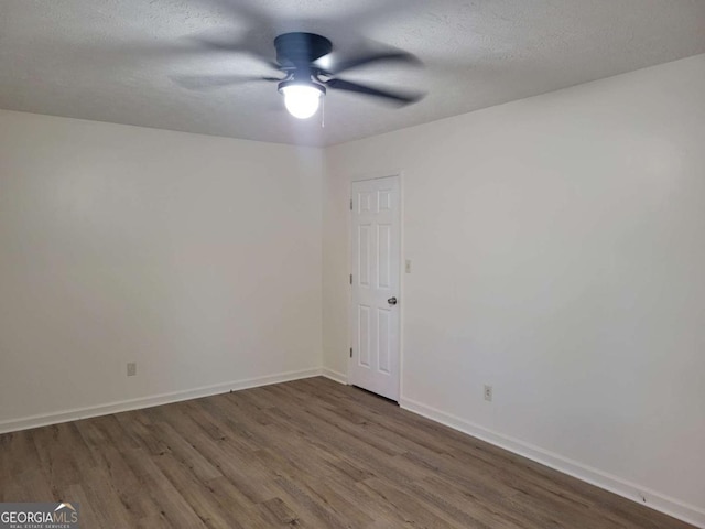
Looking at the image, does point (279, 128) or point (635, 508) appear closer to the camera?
point (635, 508)

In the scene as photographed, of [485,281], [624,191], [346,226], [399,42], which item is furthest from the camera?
[346,226]

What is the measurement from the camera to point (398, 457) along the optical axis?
3.43 meters

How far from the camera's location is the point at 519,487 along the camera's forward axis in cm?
302

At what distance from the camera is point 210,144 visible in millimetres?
4715

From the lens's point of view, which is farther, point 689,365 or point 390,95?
point 390,95

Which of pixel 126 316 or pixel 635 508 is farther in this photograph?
pixel 126 316

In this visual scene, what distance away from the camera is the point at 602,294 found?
9.91ft

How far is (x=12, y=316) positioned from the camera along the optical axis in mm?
3865

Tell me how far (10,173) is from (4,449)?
209cm

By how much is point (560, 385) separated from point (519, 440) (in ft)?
1.85

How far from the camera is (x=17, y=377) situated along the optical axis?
3883 millimetres

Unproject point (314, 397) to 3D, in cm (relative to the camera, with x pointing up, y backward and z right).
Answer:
(-130, -475, -37)

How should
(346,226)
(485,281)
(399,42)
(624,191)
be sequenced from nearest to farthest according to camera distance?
(399,42) < (624,191) < (485,281) < (346,226)

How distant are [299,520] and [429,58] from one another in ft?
8.63

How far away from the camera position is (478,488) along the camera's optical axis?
3010mm

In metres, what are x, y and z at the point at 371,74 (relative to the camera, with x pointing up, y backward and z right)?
(1.13, -2.88, 0.11)

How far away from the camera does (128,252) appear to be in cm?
433

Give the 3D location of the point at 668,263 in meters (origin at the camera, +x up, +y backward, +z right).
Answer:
(0.00, -2.73, 1.78)

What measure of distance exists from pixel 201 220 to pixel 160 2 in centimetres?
285

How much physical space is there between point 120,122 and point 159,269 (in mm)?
1325

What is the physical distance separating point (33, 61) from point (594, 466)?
4.12 metres

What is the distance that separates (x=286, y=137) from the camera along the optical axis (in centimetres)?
479
